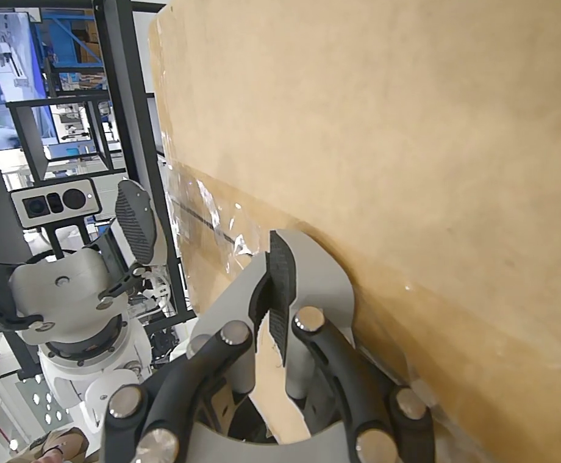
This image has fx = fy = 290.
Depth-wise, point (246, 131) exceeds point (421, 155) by 2.4 inches.
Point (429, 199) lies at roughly 2.7 inches from the camera.
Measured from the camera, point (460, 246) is 2.5 inches away.
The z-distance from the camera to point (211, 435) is 2.3 inches.
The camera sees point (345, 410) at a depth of 2.5 inches.
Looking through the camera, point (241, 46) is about 4.3 inches away.
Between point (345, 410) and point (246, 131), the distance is 4.3 inches.
